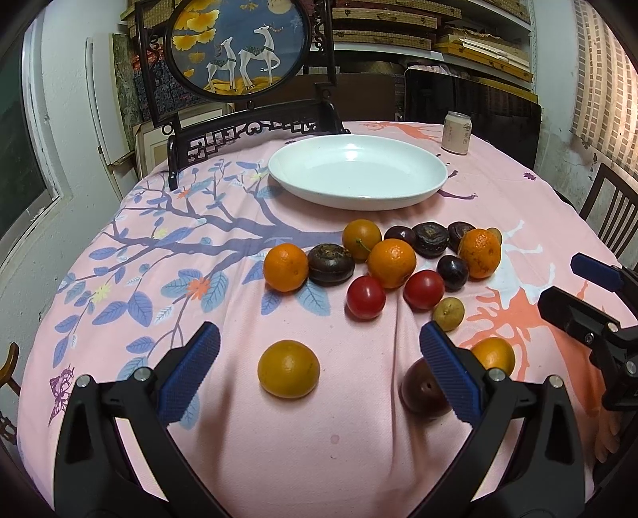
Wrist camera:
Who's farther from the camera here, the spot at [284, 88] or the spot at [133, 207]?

The spot at [284, 88].

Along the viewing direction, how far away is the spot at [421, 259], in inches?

Roughly 8.7 in.

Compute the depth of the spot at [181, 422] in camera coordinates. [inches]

Roughly 4.6 in.

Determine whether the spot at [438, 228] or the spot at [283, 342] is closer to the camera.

The spot at [283, 342].

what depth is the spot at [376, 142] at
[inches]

Roughly 16.2 in.

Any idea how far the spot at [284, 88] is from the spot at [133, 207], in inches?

Roughly 39.4 in.

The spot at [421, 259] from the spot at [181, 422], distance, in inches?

Roughly 9.6 in.

